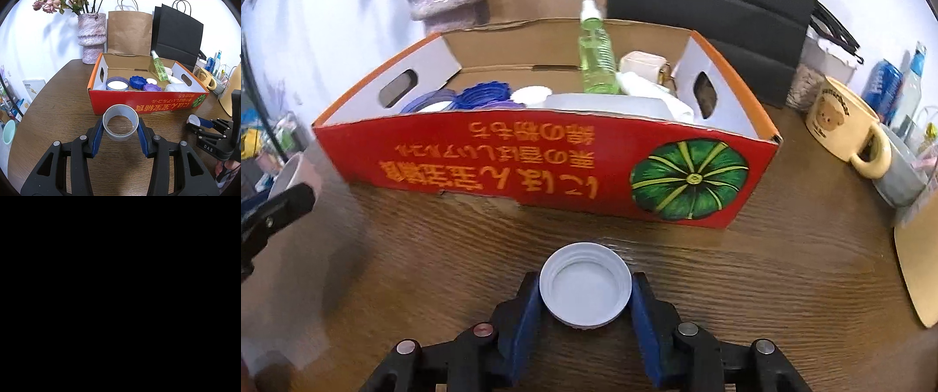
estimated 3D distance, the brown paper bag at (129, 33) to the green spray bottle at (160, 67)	20.2 centimeters
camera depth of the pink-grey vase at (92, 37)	30.6 centimeters
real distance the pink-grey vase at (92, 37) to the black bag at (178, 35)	36.5 centimeters
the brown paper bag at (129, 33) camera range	33.8 centimeters
